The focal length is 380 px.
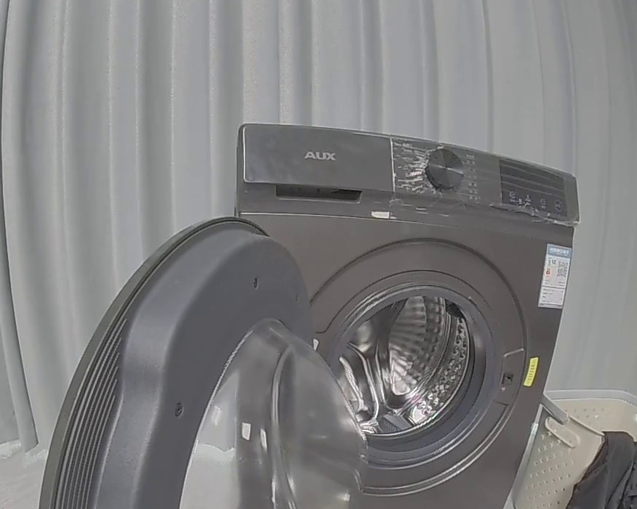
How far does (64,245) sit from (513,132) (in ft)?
4.762

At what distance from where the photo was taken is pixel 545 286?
2.148 feet

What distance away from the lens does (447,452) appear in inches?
25.24

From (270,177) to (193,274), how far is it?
1.077 ft

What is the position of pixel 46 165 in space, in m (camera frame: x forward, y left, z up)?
(0.904, 0.727, 0.292)

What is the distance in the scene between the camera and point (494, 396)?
656 mm

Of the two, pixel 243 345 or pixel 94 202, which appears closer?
pixel 243 345

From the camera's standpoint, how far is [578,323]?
139.7 cm

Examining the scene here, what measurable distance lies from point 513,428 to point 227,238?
0.693m

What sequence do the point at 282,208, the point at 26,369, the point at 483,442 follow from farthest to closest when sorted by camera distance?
the point at 26,369, the point at 483,442, the point at 282,208

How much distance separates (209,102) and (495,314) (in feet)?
2.781

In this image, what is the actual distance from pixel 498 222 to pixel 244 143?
408 mm

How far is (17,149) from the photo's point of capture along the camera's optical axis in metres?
0.846

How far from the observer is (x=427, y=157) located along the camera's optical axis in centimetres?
58.0

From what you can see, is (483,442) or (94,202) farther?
(94,202)

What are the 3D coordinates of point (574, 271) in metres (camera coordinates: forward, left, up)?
(1.399, -0.996, -0.013)

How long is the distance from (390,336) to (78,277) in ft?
2.771

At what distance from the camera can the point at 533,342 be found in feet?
2.163

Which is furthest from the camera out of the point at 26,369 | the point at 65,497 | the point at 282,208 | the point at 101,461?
the point at 26,369

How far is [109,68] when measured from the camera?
0.944m

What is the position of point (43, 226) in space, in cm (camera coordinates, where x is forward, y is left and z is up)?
(90.8, 75.6, 12.0)

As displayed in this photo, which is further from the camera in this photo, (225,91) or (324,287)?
(225,91)

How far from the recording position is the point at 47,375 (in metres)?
0.906
